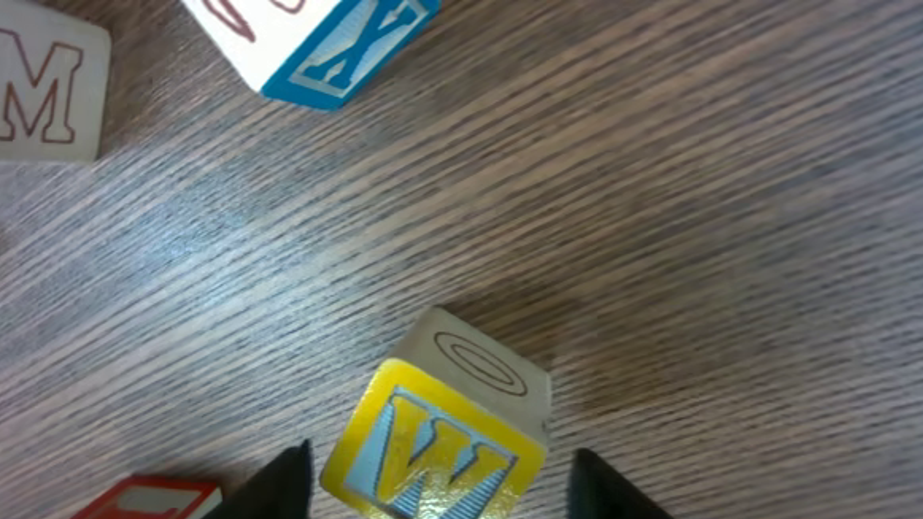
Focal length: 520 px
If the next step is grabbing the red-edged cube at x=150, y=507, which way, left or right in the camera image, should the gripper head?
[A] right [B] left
[B] left
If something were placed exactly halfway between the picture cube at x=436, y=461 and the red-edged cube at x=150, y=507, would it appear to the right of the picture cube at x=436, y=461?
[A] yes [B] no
[B] no
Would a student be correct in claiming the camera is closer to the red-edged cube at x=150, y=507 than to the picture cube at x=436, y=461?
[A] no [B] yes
[A] no
